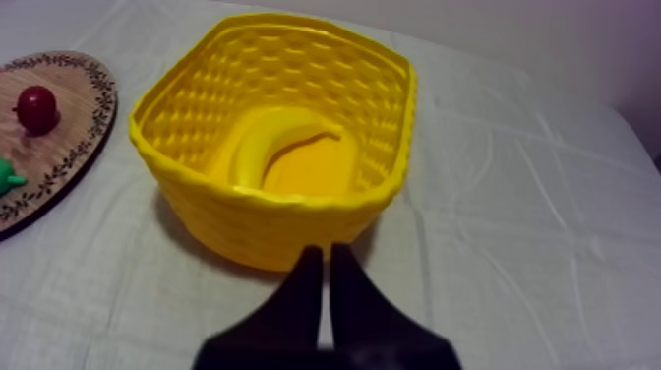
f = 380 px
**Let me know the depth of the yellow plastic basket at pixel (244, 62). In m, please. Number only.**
0.356

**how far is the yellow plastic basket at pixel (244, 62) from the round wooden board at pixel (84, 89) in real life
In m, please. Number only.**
0.204

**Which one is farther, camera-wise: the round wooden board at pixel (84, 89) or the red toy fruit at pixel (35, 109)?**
round wooden board

